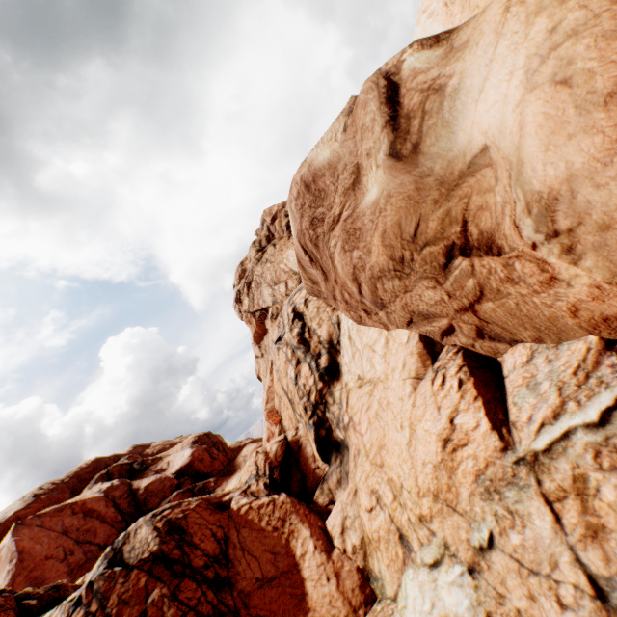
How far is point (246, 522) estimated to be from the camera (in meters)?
11.1

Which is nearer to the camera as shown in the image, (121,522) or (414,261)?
(414,261)

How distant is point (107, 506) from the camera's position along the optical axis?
1610 inches

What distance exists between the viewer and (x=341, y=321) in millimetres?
14445

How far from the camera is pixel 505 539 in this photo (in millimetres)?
5789

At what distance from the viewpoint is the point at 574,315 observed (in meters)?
5.90

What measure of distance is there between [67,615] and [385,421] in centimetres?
1080

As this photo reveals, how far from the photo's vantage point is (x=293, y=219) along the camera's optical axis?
47.9 ft

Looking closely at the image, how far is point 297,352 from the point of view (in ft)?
52.1

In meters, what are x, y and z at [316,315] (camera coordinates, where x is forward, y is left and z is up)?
(15.81, -0.42, -0.37)

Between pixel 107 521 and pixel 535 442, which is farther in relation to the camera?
pixel 107 521

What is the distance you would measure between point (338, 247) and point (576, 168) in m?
7.25

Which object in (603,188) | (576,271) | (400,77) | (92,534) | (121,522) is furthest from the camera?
(121,522)

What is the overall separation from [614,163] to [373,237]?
5.68 metres

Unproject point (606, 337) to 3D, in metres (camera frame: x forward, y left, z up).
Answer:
(5.79, -5.60, -0.55)

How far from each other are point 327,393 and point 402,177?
360 inches

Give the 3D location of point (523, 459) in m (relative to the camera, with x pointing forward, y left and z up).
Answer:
(5.84, -4.06, -2.85)

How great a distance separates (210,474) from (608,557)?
182 feet

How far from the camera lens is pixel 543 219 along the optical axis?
5.50 metres

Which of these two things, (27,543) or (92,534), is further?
(92,534)

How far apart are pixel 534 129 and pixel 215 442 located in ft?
208

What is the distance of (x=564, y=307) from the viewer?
591 cm

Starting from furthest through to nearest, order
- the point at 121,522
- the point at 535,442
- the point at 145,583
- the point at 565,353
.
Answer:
the point at 121,522, the point at 145,583, the point at 565,353, the point at 535,442
